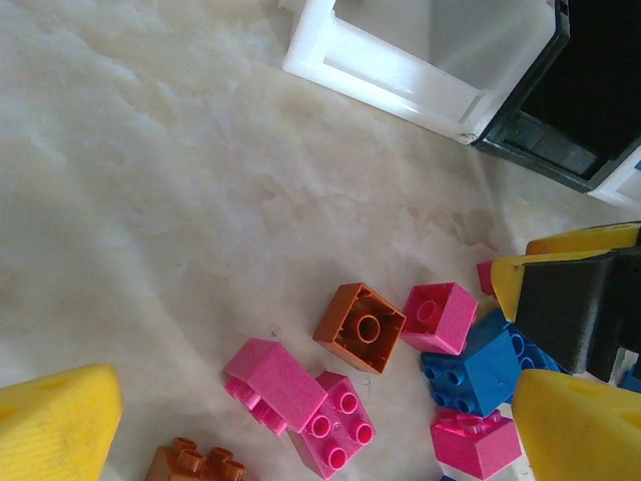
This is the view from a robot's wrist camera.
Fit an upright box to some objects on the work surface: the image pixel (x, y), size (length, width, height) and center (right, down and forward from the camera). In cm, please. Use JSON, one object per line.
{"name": "brown toy brick", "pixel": [358, 326], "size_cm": [3.5, 3.4, 2.4], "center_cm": [1.7, 4.3, 19.2]}

